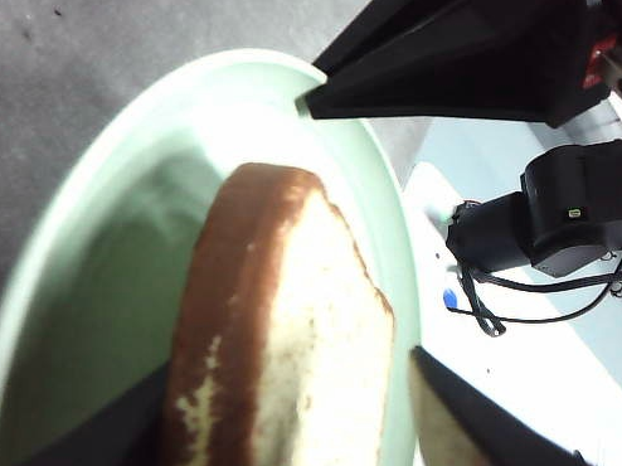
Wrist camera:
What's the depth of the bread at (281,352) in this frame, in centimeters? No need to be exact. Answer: 9 cm.
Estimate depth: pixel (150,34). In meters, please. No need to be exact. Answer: 0.35 m.
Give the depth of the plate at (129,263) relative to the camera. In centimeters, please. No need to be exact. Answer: 14 cm.
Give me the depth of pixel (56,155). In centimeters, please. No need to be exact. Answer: 29 cm.
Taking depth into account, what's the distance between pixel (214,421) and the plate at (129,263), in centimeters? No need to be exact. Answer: 6 cm.
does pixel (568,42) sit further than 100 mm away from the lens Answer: Yes.
